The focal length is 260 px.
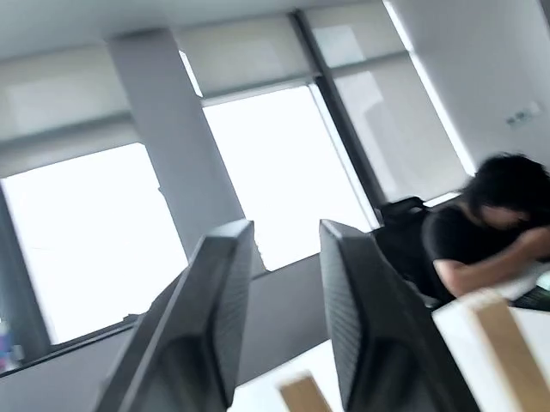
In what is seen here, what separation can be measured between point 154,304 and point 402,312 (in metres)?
0.057

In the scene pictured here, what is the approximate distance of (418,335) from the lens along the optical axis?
0.173 ft

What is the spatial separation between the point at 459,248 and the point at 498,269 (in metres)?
0.139

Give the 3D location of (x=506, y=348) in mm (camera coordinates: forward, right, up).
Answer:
(227, 200, -114)

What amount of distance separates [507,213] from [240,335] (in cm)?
113.9

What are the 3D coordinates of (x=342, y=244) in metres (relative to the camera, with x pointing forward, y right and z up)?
(0.071, 0.017, -0.007)

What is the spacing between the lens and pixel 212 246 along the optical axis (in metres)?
0.070

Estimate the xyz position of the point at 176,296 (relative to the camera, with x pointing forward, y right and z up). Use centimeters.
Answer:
(6.1, -2.4, -1.8)

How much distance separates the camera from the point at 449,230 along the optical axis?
3.276 ft

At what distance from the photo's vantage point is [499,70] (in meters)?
1.866

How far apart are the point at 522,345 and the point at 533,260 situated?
2.958 ft

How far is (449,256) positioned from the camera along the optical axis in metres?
0.959

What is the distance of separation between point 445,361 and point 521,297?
36.21 inches

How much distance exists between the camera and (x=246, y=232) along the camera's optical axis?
0.269 feet

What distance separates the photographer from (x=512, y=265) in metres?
0.850

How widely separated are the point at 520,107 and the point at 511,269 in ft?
5.466

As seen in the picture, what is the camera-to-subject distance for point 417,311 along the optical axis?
58 millimetres

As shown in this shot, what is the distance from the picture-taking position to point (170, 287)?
6.4cm
